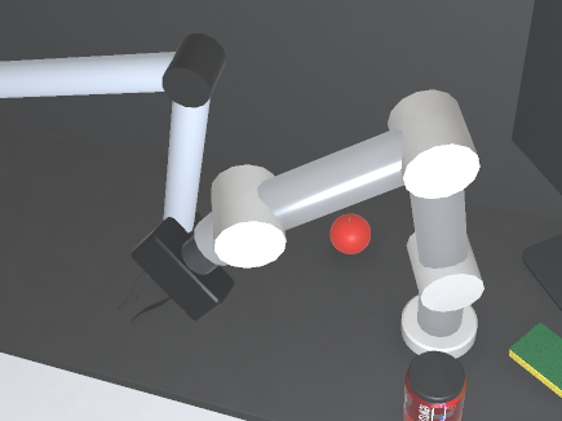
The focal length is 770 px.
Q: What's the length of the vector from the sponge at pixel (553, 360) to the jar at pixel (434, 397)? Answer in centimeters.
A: 26
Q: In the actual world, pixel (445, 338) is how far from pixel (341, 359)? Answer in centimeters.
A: 17
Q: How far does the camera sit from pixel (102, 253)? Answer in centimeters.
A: 147
